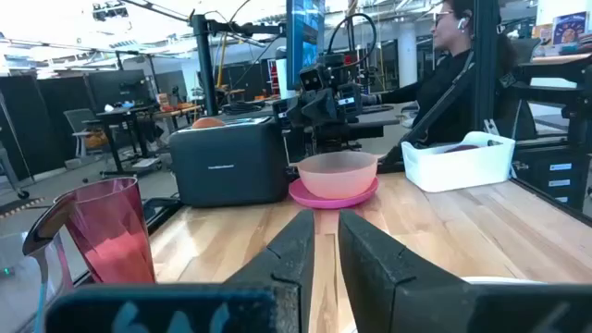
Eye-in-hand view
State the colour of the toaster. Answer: The toaster is dark grey.
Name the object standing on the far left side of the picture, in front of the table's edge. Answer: It is a see-through, reddish-pink drinking cup.
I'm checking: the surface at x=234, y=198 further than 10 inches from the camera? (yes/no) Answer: Yes
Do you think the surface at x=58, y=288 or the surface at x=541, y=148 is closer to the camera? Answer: The surface at x=58, y=288
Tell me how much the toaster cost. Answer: Can't tell from the photo.
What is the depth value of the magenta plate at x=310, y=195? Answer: Approximately 24.9 inches
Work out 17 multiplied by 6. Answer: 17 multiplied by 6 is 102.
